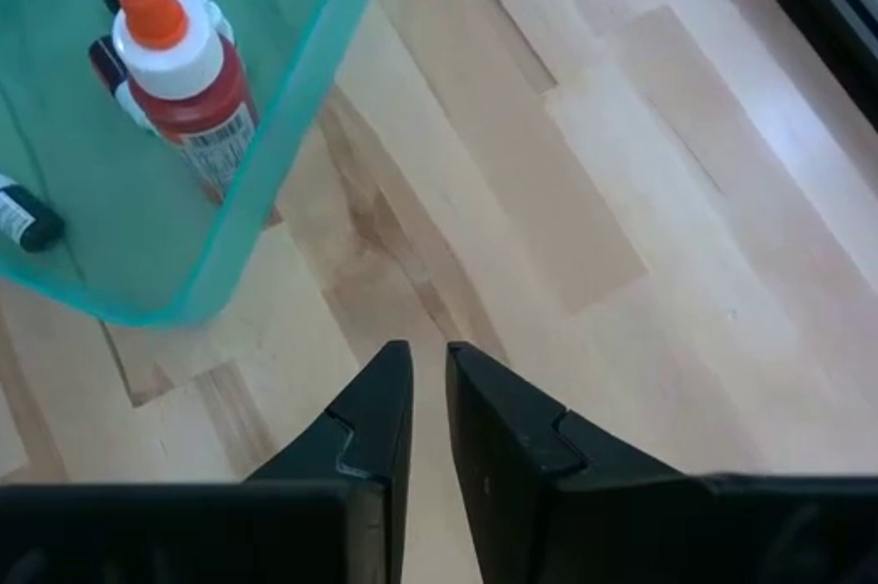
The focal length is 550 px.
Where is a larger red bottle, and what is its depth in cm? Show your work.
Position in the image: (188, 75)
Edge pixels: (142, 107), (232, 44)
Size in the image = sqrt((232 - 142)^2 + (107 - 44)^2) = 110 px
True size: about 3.3 cm
Depth = focal length * true size / size in the image = 550 * 3.3 / 110 = 16.5 cm
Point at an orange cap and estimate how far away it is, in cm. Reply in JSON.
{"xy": [157, 19], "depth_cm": 14.3}
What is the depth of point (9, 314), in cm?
22.7
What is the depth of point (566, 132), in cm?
25.7
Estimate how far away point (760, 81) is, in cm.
26.7
